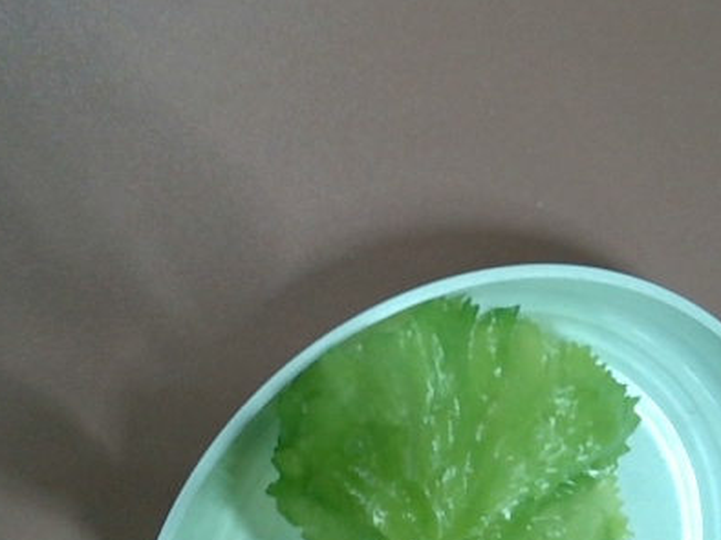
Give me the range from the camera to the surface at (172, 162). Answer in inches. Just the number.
6.7
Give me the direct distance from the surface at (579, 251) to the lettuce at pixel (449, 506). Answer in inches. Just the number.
3.2
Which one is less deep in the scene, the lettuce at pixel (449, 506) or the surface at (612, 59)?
lettuce at pixel (449, 506)
